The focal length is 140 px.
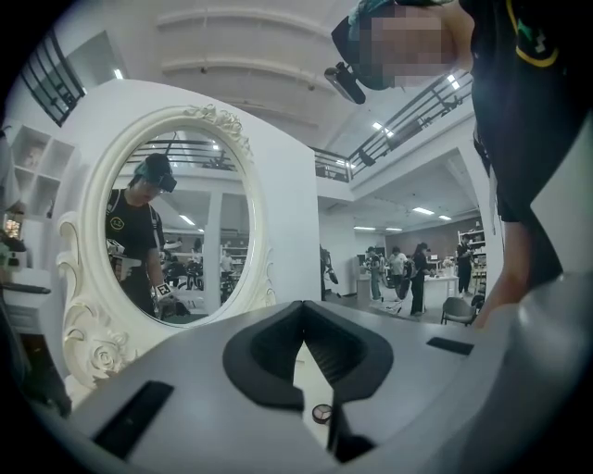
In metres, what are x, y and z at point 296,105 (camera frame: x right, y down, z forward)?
(-0.079, -4.182, 3.579)

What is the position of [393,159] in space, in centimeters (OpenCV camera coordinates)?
(177.9, -139.6, 215.0)

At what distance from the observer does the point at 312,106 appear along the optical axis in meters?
3.55

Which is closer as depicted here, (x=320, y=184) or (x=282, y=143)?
(x=282, y=143)

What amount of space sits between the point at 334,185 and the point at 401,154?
1602 millimetres

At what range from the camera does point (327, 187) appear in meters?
3.14

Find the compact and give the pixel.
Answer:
(321,414)

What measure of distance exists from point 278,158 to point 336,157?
10.667 feet

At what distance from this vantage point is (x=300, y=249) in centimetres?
88.9

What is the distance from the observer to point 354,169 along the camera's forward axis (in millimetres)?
3530

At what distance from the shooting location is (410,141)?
1.74m

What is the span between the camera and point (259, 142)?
916mm

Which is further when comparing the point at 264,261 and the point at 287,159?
the point at 287,159

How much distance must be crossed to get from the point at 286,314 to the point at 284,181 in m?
0.93

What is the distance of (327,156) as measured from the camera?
3.46 meters

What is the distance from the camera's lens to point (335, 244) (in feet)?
13.88

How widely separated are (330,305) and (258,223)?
1.645ft

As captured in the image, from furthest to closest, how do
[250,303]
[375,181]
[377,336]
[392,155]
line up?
[375,181] > [392,155] > [250,303] > [377,336]
